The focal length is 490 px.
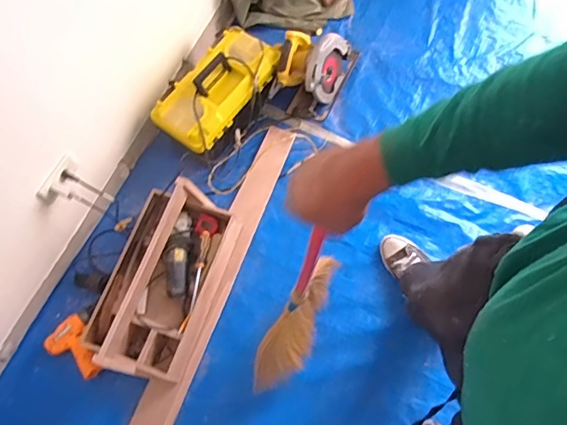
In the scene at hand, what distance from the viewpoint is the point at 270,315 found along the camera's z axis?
1377mm

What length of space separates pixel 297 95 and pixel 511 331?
1.302 metres

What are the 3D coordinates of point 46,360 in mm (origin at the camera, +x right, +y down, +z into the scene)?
(-630, 393, 1309)

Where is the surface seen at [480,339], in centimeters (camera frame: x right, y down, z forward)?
(15.6, 10.1, 39.0)

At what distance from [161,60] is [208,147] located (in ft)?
1.114

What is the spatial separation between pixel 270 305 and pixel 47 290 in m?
0.616

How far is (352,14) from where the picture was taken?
5.422 ft

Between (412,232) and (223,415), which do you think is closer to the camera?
(223,415)

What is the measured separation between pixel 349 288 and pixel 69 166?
79.3 centimetres

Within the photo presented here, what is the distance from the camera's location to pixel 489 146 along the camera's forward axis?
0.391 metres

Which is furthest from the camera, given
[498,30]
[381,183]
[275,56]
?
[498,30]

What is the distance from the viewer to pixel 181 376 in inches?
49.70

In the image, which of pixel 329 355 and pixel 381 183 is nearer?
pixel 381 183

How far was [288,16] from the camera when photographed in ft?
5.425

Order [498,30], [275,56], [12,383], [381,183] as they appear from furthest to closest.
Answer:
[498,30], [275,56], [12,383], [381,183]

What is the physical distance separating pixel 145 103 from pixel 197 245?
0.471m

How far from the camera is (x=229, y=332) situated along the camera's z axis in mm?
1339

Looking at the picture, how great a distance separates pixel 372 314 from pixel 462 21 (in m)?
1.041

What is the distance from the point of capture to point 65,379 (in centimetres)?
131.2

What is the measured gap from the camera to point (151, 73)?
1.481 m

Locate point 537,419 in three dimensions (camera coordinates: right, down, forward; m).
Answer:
(0.150, 0.122, 0.291)

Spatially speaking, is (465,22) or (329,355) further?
(465,22)

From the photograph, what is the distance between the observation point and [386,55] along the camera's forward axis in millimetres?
1612
